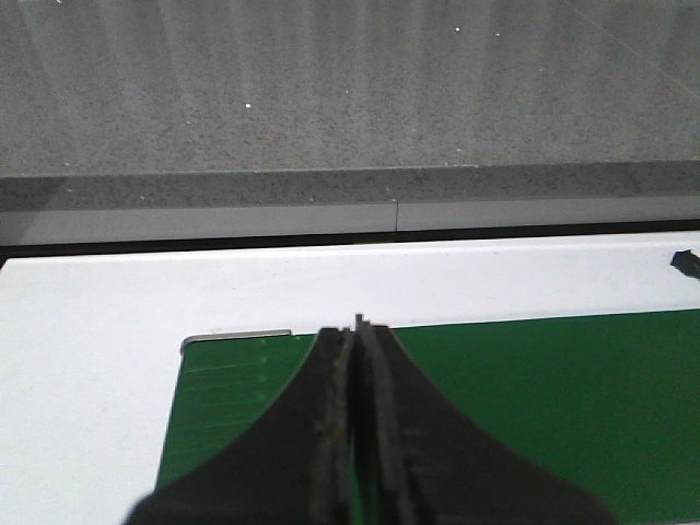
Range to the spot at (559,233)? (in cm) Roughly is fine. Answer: roughly 60 centimetres
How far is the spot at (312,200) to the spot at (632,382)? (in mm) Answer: roughly 324 millimetres
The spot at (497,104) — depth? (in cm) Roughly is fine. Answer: roughly 64 centimetres
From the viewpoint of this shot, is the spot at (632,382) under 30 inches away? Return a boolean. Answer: true
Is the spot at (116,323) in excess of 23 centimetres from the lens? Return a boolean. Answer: true
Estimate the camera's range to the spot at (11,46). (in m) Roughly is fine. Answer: roughly 0.79 metres
